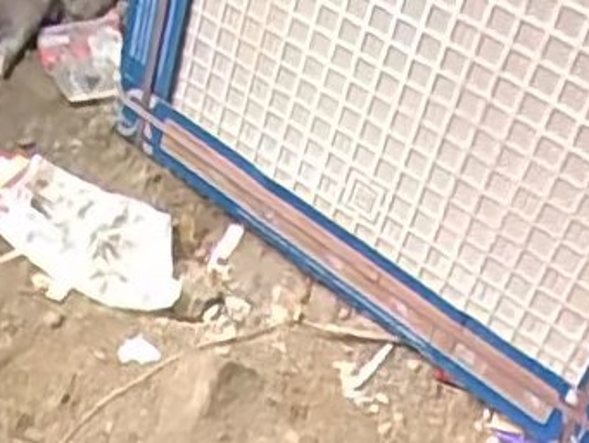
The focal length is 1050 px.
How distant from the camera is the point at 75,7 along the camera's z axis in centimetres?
116.0

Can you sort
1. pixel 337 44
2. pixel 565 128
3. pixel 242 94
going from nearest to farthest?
1. pixel 565 128
2. pixel 337 44
3. pixel 242 94

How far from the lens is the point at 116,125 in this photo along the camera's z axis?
1.071 metres

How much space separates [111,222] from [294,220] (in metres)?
0.183

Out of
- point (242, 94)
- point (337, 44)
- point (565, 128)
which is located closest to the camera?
point (565, 128)

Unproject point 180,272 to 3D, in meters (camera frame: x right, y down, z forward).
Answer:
(-0.106, 0.047, 0.985)

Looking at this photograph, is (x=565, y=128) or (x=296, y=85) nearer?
(x=565, y=128)

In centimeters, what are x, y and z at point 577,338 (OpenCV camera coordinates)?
(22.4, 9.2, 82.9)

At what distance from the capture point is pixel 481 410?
3.003ft

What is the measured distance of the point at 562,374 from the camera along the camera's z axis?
848 millimetres

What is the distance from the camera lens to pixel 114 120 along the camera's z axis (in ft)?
3.514

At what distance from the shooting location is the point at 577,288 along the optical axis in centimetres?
81.4

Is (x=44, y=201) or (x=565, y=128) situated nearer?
(x=565, y=128)

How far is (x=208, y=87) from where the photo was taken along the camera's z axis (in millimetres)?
972

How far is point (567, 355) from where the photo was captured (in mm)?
840

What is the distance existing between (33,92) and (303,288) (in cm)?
36.2

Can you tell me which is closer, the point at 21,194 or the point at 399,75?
the point at 399,75

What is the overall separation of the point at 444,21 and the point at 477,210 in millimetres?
154

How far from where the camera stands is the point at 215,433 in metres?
0.875

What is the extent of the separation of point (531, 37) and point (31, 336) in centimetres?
50.7

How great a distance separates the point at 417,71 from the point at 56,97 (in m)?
0.444

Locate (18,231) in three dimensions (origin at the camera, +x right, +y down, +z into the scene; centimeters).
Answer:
(-26.5, 0.9, 101.4)

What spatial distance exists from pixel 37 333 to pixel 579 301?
0.473 metres
